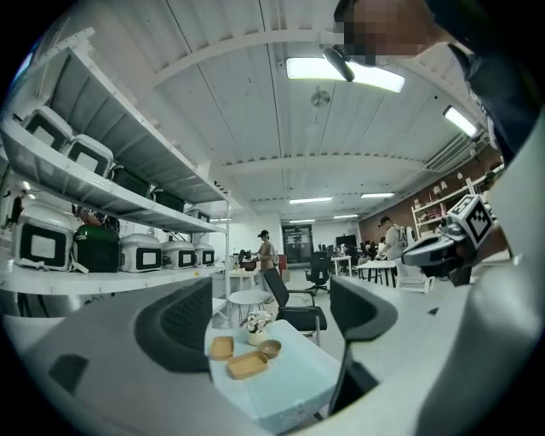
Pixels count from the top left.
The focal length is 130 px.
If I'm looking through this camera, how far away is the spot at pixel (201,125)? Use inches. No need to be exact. Estimated at 58 in.
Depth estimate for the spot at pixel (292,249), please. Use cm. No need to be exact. The depth is 531 cm.
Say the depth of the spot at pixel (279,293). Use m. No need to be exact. It's about 1.19 m away.
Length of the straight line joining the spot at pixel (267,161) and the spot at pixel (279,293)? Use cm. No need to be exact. About 217 cm apart.
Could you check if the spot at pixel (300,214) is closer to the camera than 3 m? nope
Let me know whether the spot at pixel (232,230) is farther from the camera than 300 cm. yep
